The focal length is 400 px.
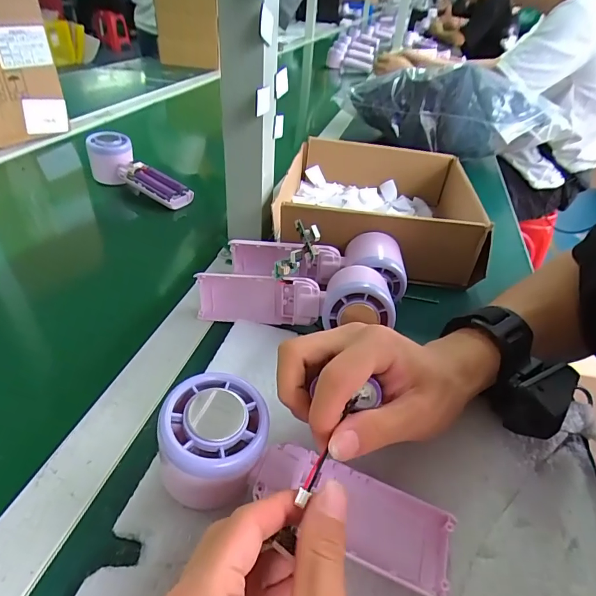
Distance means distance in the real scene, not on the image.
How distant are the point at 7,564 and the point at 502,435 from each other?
0.988ft

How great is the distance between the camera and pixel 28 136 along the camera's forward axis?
0.649m

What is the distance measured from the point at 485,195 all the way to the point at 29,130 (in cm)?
77.5

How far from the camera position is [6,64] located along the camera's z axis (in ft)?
1.924

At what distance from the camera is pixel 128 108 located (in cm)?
87.7

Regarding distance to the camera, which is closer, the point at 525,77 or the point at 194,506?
the point at 194,506

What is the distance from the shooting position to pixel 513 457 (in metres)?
0.267

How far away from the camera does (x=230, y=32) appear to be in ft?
1.058

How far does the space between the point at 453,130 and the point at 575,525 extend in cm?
61.7

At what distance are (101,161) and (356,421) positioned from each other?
20.13 inches

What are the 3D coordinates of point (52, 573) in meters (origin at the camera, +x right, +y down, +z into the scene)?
(-0.125, 0.140, 0.206)

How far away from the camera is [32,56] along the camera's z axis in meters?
0.613

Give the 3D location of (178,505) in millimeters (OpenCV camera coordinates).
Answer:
(-66, 114, 223)

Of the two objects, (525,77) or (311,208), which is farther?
(525,77)

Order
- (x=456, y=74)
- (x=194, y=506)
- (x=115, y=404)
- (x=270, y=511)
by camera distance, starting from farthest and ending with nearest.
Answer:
(x=456, y=74) > (x=115, y=404) > (x=194, y=506) > (x=270, y=511)

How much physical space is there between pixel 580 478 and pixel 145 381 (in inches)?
11.81

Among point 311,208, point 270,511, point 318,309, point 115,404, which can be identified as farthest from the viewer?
point 311,208

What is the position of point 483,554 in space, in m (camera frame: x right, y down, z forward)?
(0.100, 0.139, 0.219)

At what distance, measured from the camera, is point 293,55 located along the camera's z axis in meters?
2.033

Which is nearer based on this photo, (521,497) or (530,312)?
(521,497)

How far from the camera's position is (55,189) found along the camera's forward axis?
0.717 meters

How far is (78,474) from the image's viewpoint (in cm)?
24.5

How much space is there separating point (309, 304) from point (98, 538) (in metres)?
0.207
